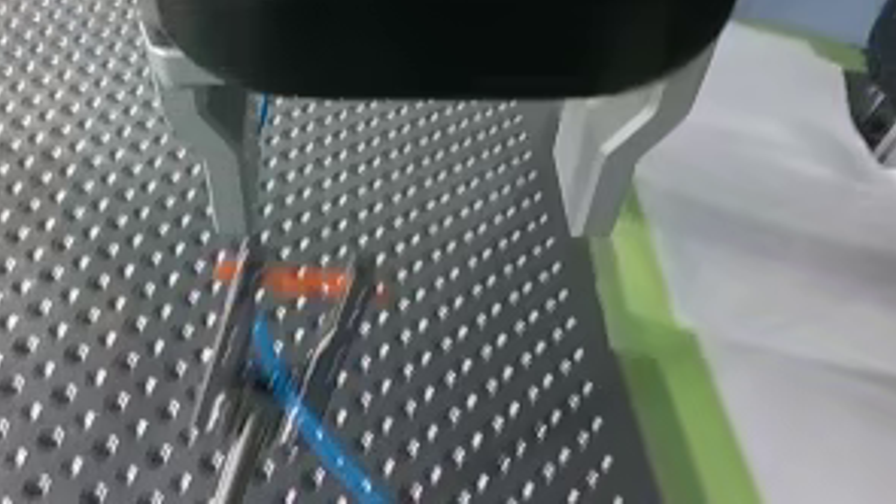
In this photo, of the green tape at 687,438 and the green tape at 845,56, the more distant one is the green tape at 845,56.
